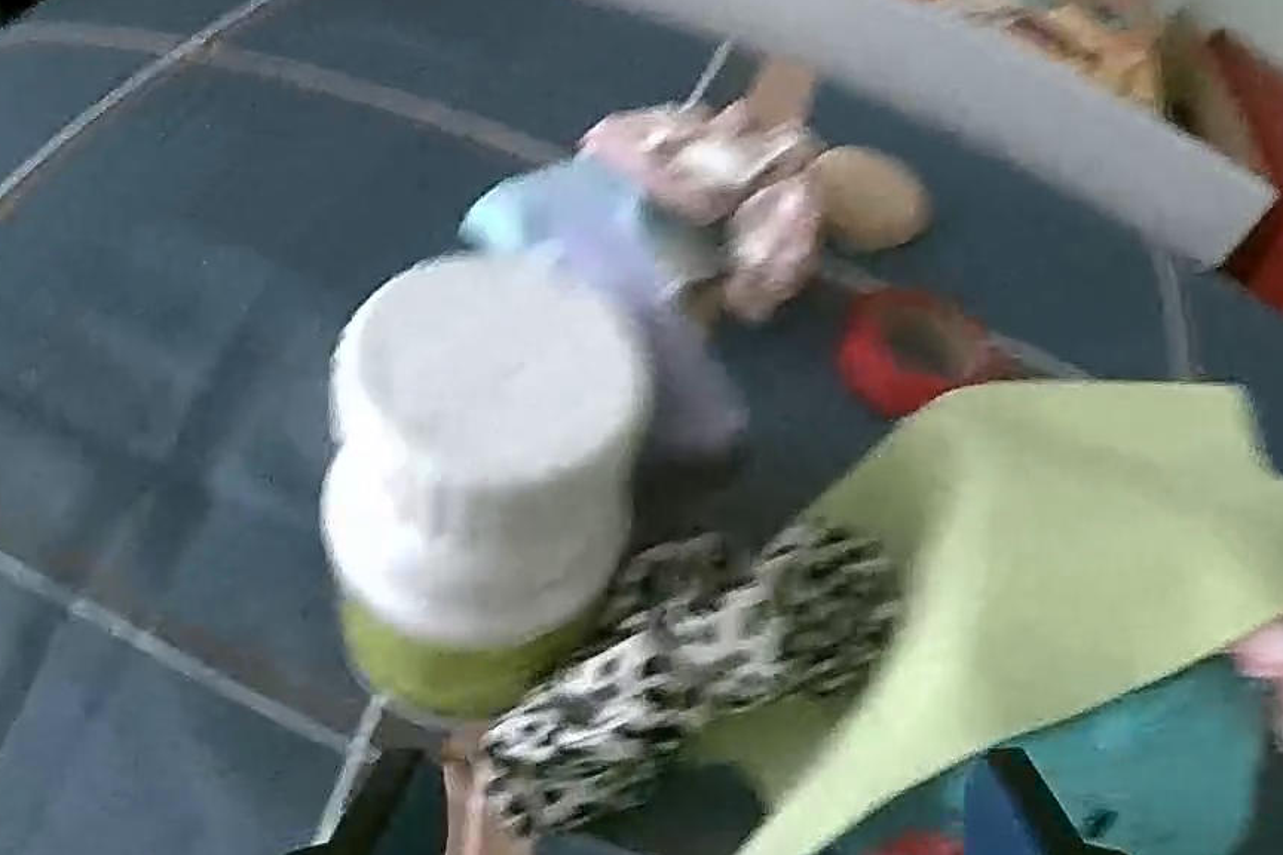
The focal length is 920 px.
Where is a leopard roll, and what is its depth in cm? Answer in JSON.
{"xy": [689, 682], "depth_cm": 16.2}
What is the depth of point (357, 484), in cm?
14.3
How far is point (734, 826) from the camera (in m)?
0.209
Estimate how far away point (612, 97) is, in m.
0.342
